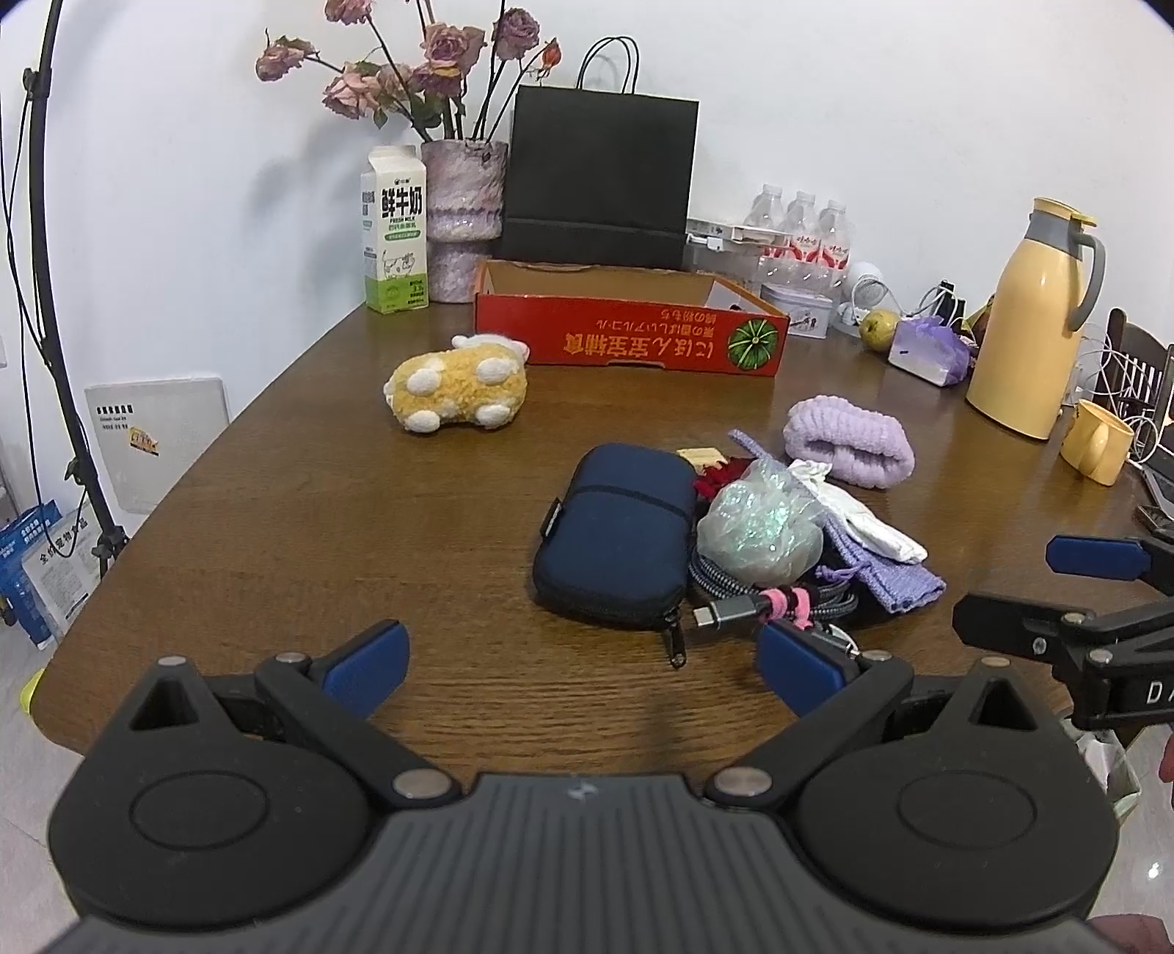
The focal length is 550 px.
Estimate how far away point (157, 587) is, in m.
0.230
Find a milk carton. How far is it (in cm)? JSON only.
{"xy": [393, 183], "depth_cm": 60.1}
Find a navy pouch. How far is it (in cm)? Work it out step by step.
Location: (613, 551)
Edges: (538, 548), (688, 558)
Apparent span = √((688 − 538)² + (558 − 548)²) = 150 px
Physical span ≈ 7.2 cm
Depth = focal length × physical span ÷ apparent span = 550 × 7.2 ÷ 150 = 26.4 cm
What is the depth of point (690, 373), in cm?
55.4
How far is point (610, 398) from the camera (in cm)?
47.6
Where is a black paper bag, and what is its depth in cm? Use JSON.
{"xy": [601, 166], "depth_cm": 66.0}
